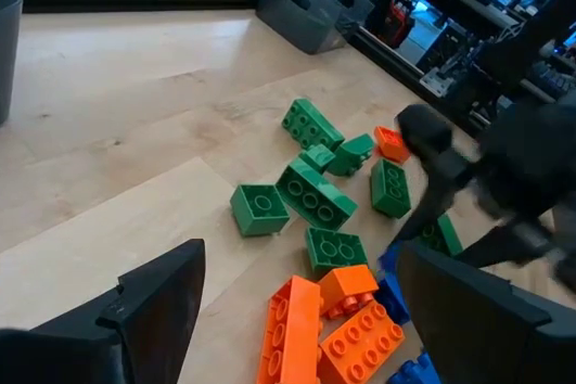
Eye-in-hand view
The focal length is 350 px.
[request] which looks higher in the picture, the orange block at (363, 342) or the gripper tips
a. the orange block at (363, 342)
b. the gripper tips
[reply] b
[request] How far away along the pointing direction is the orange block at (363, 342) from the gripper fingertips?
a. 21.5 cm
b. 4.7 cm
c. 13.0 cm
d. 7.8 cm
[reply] d
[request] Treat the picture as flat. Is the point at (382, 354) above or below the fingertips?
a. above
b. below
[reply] b
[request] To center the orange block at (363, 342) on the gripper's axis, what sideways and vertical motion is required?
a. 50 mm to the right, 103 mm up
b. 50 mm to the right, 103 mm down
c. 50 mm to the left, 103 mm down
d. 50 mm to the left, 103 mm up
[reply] b
